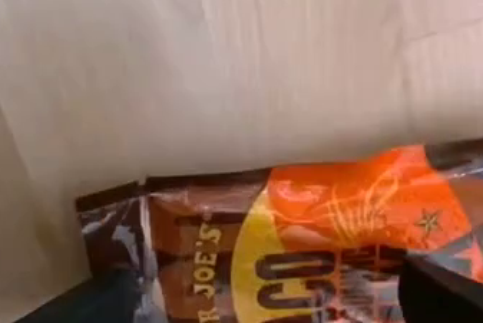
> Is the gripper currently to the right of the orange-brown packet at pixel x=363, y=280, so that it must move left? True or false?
False.
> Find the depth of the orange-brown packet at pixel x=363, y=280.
About 0.119 m.
